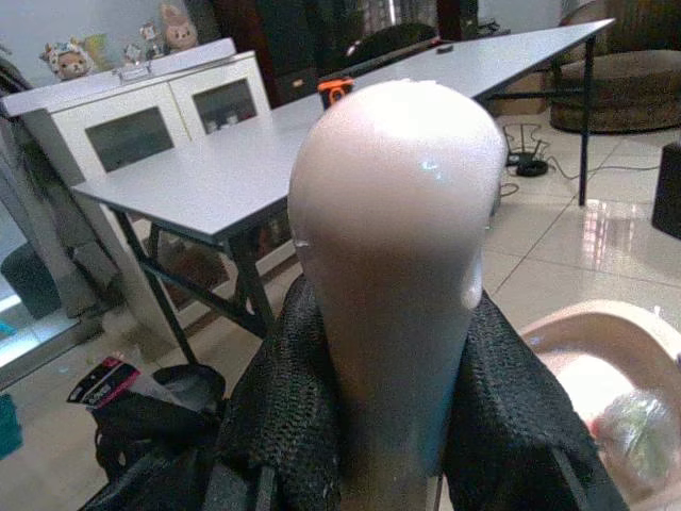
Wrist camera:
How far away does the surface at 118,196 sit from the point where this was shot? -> About 81.0 cm from the camera.
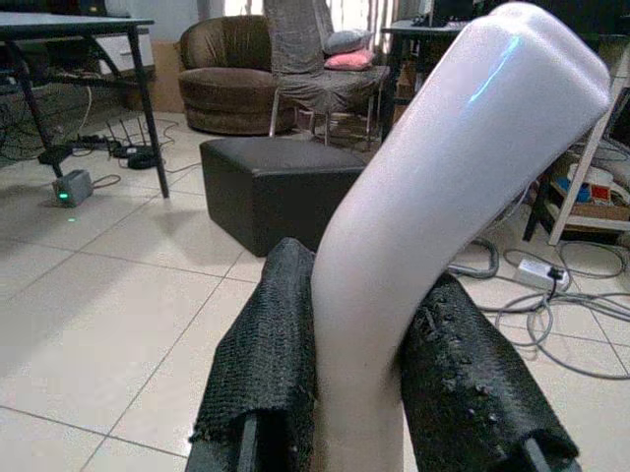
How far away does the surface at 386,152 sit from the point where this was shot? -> About 7.0 cm from the camera.
